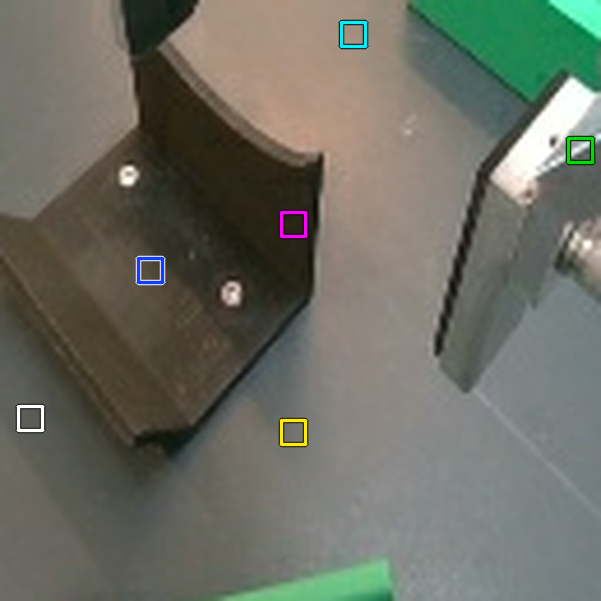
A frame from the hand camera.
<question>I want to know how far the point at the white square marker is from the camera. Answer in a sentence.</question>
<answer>Relative to the camera, the point at the white square marker sits at a depth of 31.1 cm.</answer>
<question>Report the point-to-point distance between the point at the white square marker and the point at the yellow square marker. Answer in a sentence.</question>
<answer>The segment joining the point at the white square marker and the point at the yellow square marker has a length of 11.6 cm.</answer>
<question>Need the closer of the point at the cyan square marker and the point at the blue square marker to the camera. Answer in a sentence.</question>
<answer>For the point at the cyan square marker versus the point at the blue square marker, closer to the camera is the point at the blue square marker.</answer>
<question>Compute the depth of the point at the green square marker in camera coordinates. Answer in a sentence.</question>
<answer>The distance from the camera to the point at the green square marker comes out to 10.3 cm.</answer>
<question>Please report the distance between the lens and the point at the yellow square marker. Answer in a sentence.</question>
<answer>In camera coordinates, the point at the yellow square marker has a depth of 31.5 cm.</answer>
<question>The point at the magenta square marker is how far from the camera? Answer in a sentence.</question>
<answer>In camera coordinates, the point at the magenta square marker has a depth of 31.3 cm.</answer>
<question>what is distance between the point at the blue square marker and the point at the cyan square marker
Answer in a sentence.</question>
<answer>Between the point at the blue square marker and the point at the cyan square marker, the distance is 17.2 cm.</answer>
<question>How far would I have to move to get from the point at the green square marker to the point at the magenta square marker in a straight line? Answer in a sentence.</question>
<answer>Taking depth into account, the point at the green square marker and the point at the magenta square marker are 21.4 cm apart.</answer>
